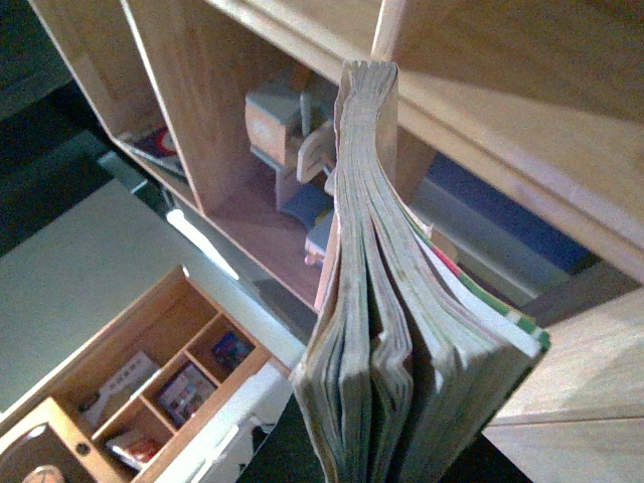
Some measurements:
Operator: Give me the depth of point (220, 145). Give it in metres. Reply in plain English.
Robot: Somewhere near 0.742 meters.
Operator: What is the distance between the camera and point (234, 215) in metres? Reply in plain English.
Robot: Looks like 0.871 meters.
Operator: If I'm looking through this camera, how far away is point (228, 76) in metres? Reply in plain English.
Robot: Depth: 0.638 meters.
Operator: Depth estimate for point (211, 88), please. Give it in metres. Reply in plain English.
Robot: Approximately 0.626 meters.
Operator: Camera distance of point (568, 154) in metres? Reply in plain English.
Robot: The camera is 0.257 meters from point (568, 154).
